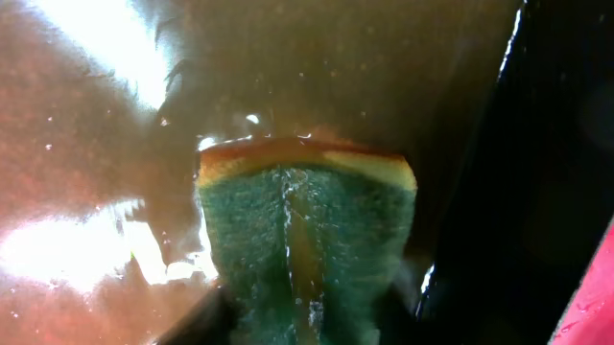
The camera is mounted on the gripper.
can see the green-and-yellow sponge:
1
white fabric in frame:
0
depth reading for the surface at (141, 246):
9.9 cm
